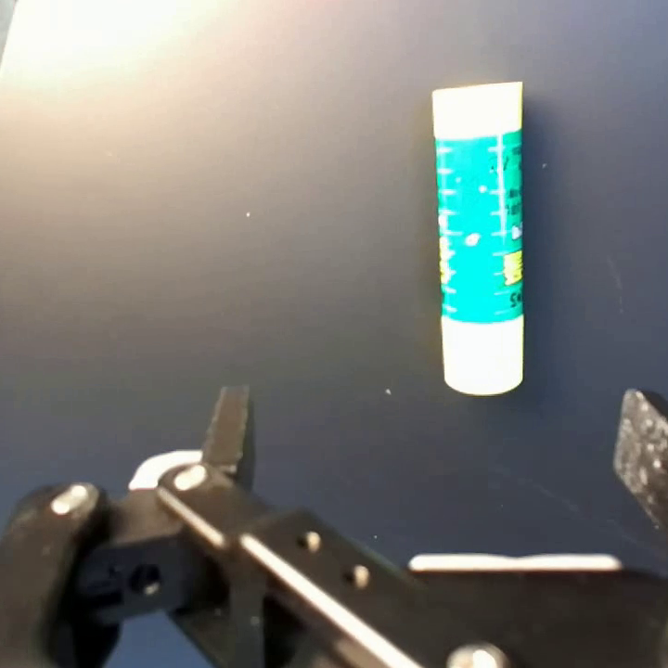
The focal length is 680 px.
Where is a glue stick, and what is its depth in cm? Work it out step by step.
Pixel: (481, 233)
Edge pixels: (477, 86), (480, 395)
Span in the image = √((480 - 477)² + (395 - 86)²) = 309 px
Actual span ≈ 11.6 cm
Depth = focal length · actual span / span in the image = 680 · 11.6 / 309 = 25.5 cm
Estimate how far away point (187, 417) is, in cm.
32.4
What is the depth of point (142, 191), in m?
0.293
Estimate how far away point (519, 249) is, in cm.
25.1
